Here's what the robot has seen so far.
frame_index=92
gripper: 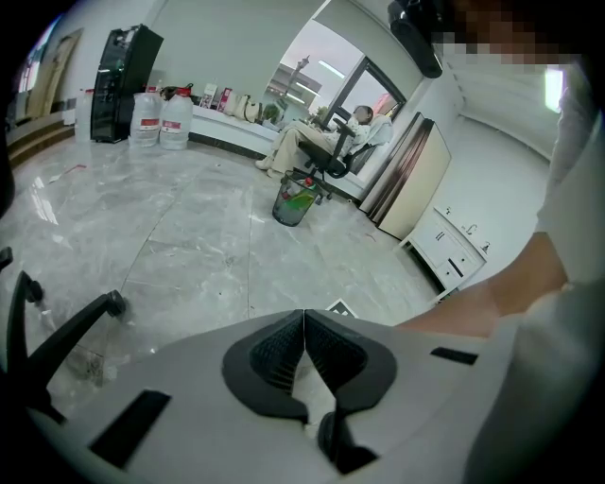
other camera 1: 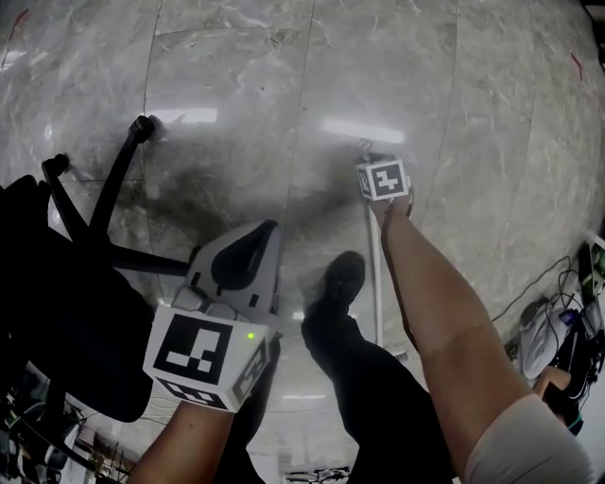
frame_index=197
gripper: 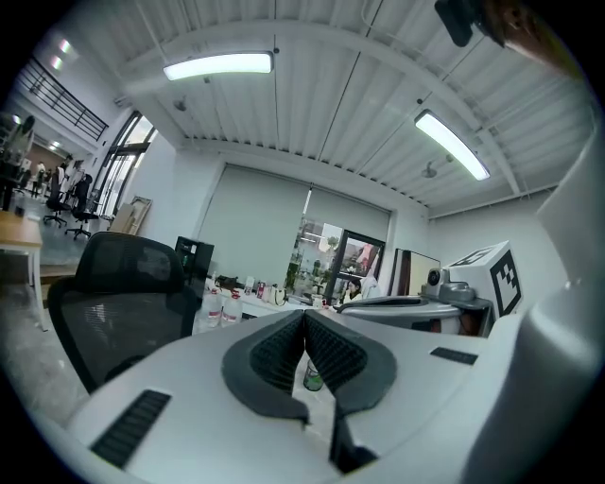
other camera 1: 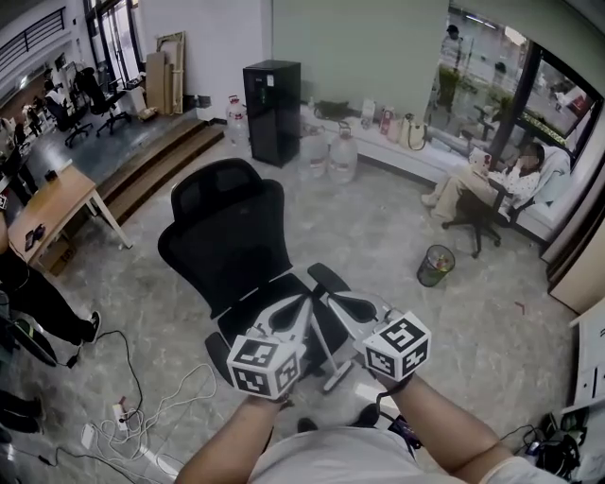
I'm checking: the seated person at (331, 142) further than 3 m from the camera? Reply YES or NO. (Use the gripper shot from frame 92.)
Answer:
NO.
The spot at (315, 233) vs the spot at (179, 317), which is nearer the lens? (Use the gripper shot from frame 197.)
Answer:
spot at (179, 317)
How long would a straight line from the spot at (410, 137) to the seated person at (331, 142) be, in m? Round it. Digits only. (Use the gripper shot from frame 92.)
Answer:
1.5
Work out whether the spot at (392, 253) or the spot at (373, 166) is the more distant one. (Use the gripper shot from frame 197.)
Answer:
spot at (392, 253)
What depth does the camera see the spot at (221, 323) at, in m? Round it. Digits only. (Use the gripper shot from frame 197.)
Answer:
1.8
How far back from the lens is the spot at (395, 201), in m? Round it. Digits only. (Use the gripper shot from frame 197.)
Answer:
2.7
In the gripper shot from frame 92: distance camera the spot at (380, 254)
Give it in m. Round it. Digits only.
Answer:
1.3
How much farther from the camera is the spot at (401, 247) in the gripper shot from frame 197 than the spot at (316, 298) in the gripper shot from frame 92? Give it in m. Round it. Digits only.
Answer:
2.1
